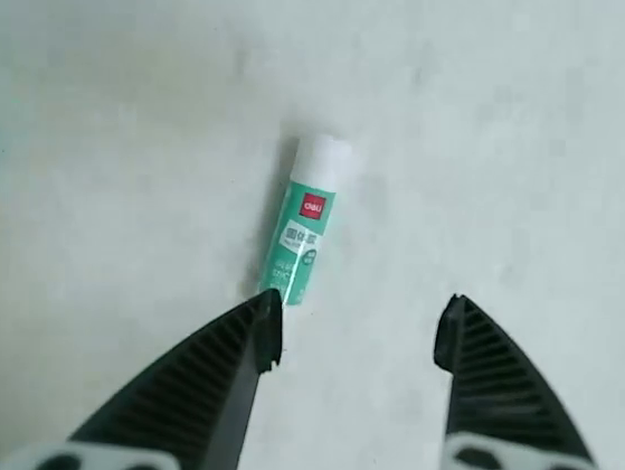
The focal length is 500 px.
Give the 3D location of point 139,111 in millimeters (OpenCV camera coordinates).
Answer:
(-72, -51, 209)

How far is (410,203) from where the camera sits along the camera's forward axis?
0.224 metres

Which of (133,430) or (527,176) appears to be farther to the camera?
(527,176)

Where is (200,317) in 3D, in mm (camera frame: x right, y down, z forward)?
(-51, 37, 228)

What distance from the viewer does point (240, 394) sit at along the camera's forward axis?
0.106 metres

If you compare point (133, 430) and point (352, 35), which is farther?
point (352, 35)

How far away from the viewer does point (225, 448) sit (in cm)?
9.4

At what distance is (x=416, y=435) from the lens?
0.246 meters

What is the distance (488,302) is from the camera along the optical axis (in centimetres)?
23.5

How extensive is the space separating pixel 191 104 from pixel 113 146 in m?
0.037

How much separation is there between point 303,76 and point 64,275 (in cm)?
13.5

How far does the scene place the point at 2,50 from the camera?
20.2 cm

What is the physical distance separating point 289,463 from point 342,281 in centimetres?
9.2

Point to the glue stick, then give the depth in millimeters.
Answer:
(303, 229), 208 millimeters

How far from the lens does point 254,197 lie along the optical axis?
221 millimetres

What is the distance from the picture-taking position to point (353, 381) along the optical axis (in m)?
0.239

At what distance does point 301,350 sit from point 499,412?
0.487 ft
